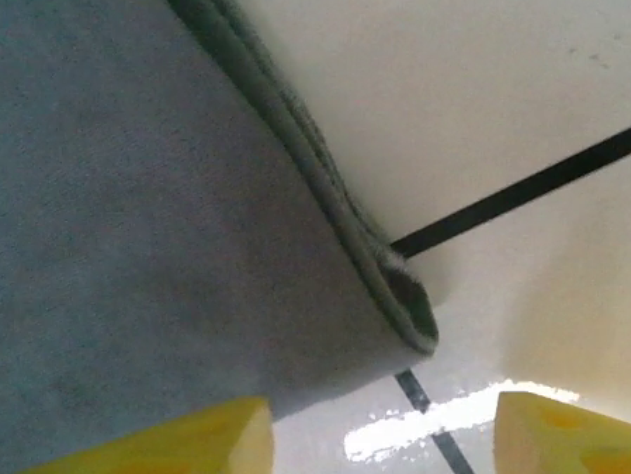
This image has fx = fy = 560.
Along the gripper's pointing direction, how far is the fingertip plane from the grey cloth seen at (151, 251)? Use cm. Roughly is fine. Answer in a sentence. Looking down the gripper's axis, the fingertips are behind the grey cloth seen at (151, 251) by 3 cm.
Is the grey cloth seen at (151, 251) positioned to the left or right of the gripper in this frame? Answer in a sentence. The grey cloth seen at (151, 251) lies to the gripper's left.
